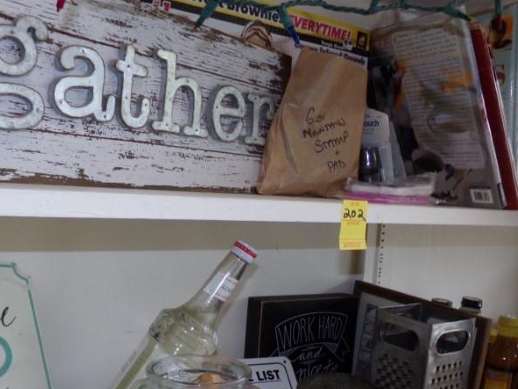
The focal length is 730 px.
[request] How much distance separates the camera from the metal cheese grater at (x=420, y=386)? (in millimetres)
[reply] Looks like 921 mm.
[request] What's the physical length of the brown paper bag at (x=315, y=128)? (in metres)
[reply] Probably 0.162 m.
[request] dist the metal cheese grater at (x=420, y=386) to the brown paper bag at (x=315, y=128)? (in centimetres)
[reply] Just about 35.3 cm.
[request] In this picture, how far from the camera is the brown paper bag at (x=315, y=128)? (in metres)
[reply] It's 0.818 m away.
